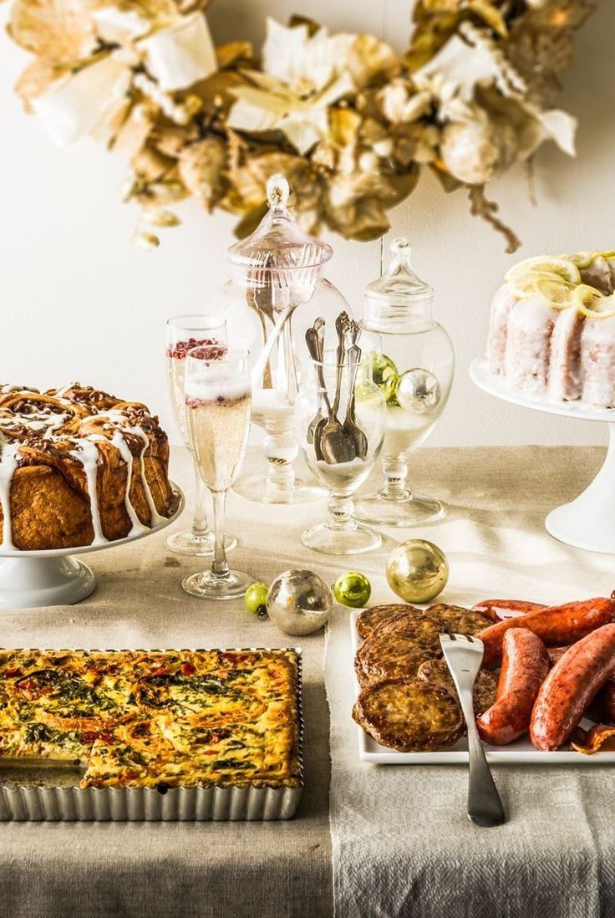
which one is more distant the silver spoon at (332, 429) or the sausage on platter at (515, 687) The silver spoon.
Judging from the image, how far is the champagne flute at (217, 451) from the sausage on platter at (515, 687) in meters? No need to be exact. 0.4 metres.
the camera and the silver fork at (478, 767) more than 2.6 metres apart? No.
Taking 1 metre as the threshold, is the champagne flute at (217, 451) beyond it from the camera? Yes.
